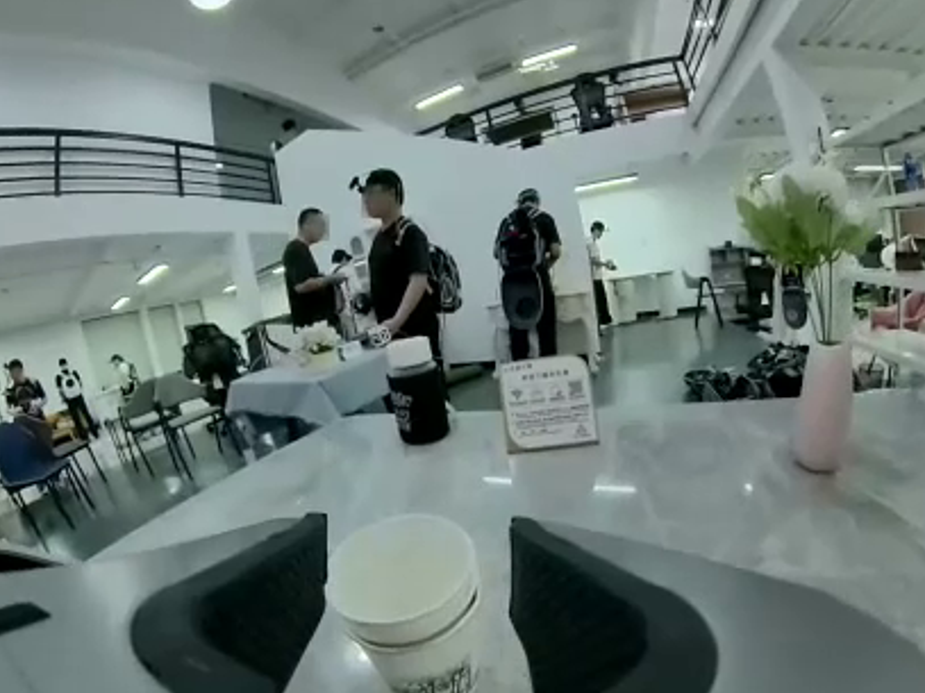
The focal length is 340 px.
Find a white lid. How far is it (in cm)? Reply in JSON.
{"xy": [412, 351], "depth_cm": 51.2}
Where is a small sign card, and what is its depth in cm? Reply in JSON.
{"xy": [548, 401], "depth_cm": 42.9}
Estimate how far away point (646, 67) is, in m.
3.26
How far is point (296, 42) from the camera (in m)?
4.24
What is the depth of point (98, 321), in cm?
411.0
